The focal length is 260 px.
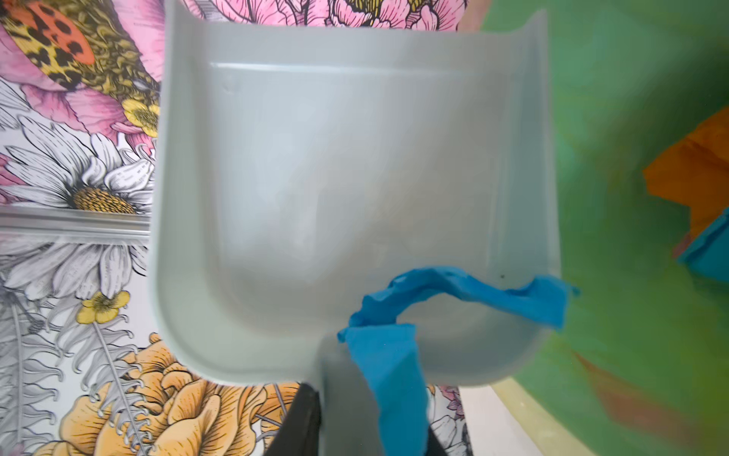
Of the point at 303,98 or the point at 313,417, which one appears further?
the point at 303,98

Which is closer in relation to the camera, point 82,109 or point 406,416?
point 406,416

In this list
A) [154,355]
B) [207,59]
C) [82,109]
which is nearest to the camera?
[207,59]

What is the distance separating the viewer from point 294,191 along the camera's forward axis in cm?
10.4

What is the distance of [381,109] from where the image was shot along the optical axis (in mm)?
105

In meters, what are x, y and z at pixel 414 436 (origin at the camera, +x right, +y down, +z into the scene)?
(0.015, 0.050, 0.063)

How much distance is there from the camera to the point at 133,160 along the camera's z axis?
1.404ft

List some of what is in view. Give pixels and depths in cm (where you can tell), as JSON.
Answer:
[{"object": "orange scrap", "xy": [694, 178]}, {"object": "grey dustpan", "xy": [355, 178], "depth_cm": 10.5}]

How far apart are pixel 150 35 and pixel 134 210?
358mm

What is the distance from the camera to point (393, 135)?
4.14 inches

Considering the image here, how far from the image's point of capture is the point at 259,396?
0.460 m

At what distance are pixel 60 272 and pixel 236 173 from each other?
2.062ft

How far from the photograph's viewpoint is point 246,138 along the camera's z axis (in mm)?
103

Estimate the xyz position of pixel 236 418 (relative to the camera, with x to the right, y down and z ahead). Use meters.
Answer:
(-0.205, 0.320, 0.441)

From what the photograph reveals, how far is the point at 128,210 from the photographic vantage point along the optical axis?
0.509 m

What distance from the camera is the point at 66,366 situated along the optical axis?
1.366 feet

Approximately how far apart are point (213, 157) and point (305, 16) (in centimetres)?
25.4

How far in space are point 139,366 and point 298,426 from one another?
1.800 ft
